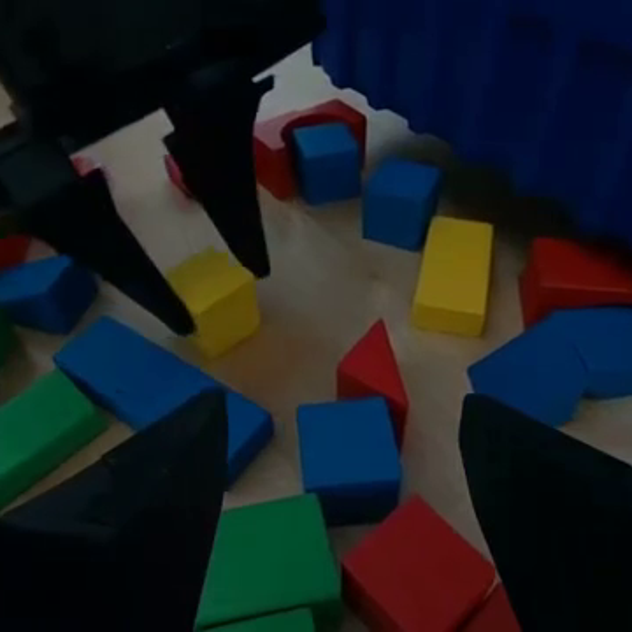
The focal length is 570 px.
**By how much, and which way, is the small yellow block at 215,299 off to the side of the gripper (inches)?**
left 1.6 in

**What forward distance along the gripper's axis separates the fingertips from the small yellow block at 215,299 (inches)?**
4.6 in

